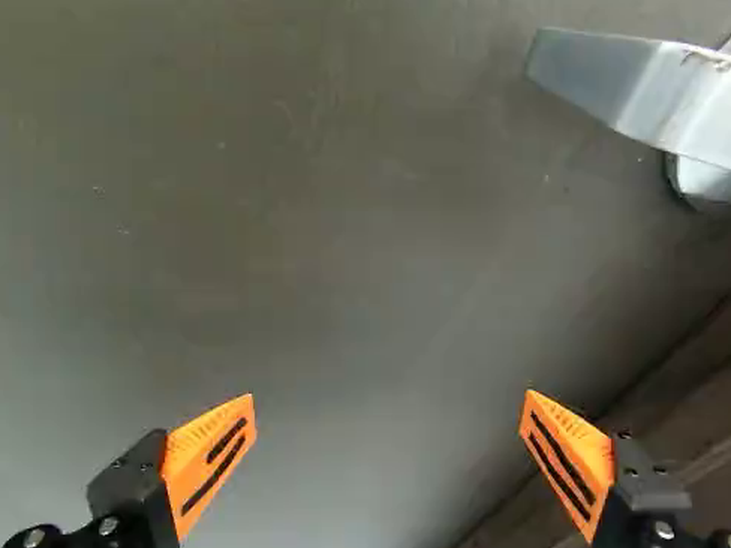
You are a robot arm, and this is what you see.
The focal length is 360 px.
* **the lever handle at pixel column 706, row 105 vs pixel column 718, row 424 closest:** lever handle at pixel column 706, row 105
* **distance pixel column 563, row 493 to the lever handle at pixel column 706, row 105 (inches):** 5.4
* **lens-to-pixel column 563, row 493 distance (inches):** 5.1
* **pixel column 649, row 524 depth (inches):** 3.6
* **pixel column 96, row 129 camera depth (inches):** 5.5
